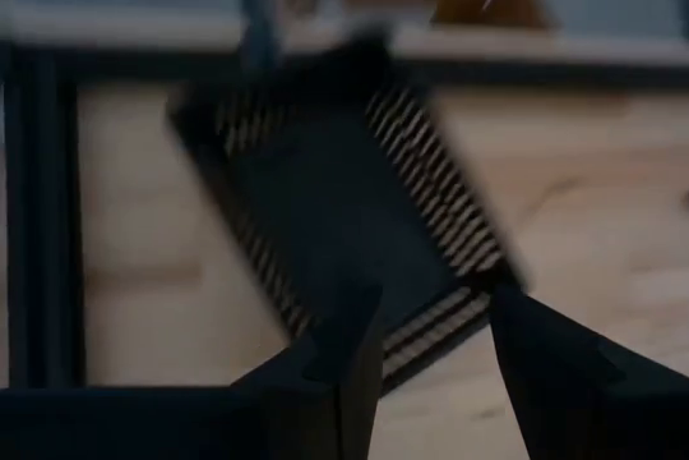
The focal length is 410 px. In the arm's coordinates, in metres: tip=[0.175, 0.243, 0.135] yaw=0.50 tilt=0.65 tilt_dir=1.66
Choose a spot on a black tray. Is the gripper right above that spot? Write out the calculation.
Black tray: at (345, 203)
Going straight down, the gripper lands at: (357, 321)
Error right in the picture ≈ -0.010 m
Error up in the picture ≈ 0.067 m
Picture right, in the arm's axes = (cos(yaw), sin(yaw)) = (cos(0.50), sin(0.50)) = (0.878, 0.479)
Picture up, in the arm's axes = (-sin(yaw), cos(yaw)) = (-0.479, 0.878)
Move = error right × picture right + error up × picture up = -0.010 × (0.878, 0.479) + 0.067 × (-0.479, 0.878) = (-0.041, 0.054) m
Target = tip + move = (0.175, 0.243) + (-0.041, 0.054) = (0.134, 0.297) m
Length of the move = √((-0.041)² + 0.054²) = 0.068 m
Lined up (within 0.02 m)? 0.068 ≥ 0.02, so no
